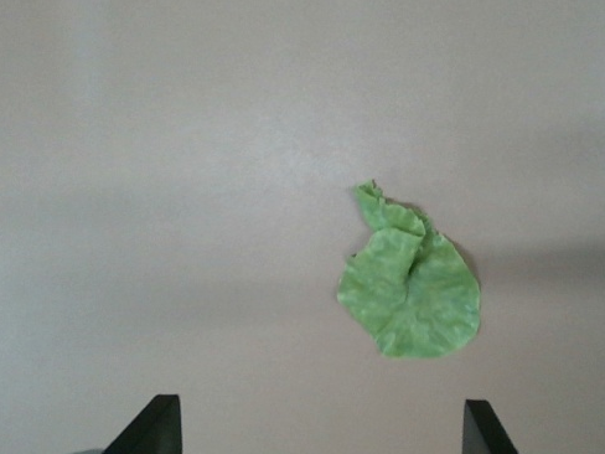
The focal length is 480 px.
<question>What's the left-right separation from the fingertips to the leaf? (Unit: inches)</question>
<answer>right: 2.2 in</answer>
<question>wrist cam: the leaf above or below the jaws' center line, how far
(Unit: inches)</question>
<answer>up: 0.1 in</answer>
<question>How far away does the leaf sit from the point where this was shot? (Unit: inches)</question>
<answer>15.1 in</answer>
